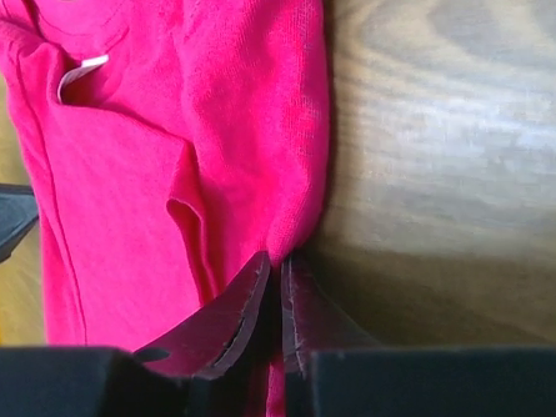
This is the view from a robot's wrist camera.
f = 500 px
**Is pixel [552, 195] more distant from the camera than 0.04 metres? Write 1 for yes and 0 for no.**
1

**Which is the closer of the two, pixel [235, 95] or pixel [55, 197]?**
Pixel [235, 95]

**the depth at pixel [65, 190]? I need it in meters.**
0.277 metres

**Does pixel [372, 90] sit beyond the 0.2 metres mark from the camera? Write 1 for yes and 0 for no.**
0

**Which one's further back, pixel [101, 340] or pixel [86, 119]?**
Pixel [101, 340]

